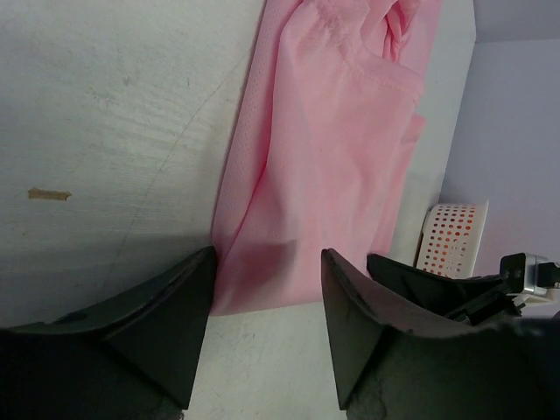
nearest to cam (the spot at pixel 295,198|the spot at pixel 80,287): spot at pixel 80,287
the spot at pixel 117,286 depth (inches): 4.6
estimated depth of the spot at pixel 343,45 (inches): 7.1
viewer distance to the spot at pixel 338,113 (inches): 7.8
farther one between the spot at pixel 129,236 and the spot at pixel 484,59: spot at pixel 484,59
